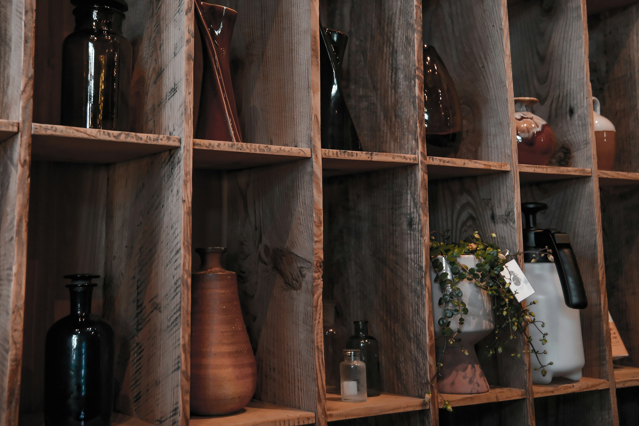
Side to side, the width of the brown glazed ceramic jug @ 218,341 is about 0.08 metres.
A ruler laid along the brown glazed ceramic jug @ 218,341 would read about 0.23 metres.
The object referred to as the small white planter pot @ 469,335 is roughly 0.21 metres long.
